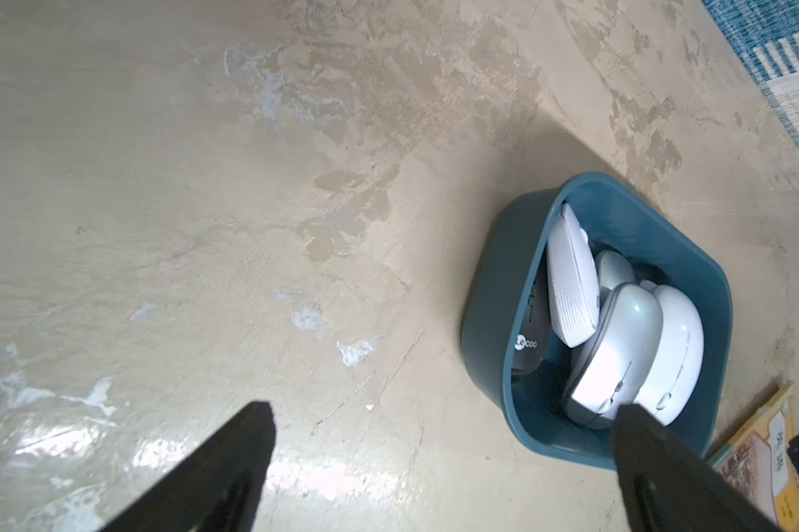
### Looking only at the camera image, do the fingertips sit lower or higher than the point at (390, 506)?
In the camera image, the fingertips appear higher than the point at (390, 506).

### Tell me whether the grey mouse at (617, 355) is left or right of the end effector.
My answer: right.

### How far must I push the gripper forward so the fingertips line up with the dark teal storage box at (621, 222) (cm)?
Estimated 18.6 cm.

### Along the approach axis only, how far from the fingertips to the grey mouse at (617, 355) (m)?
Something like 0.134 m.

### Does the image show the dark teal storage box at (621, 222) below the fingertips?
No.

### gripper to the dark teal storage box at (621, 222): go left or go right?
Right, no doubt.

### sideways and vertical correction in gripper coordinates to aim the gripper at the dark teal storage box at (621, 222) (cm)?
Move the gripper 13.5 cm to the right and 4.4 cm down.

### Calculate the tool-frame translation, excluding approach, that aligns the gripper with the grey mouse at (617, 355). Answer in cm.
The sideways and vertical offset from the gripper's axis to the grey mouse at (617, 355) is 12.7 cm to the right and 12.2 cm down.

